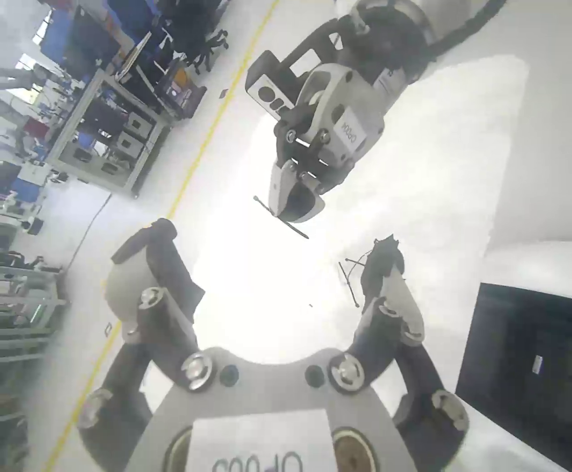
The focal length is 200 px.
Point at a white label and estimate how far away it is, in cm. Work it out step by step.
Position in the image: (295, 441)
Endpoints: (191, 440), (331, 440)
Size in the image = 331 - 191 = 140 px
True size ≈ 3.3 cm
Distance from the camera = focal length · true size / size in the image = 200 · 3.3 / 140 = 4.7 cm
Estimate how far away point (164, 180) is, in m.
2.548
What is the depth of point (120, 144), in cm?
261.0
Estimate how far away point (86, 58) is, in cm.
224.1
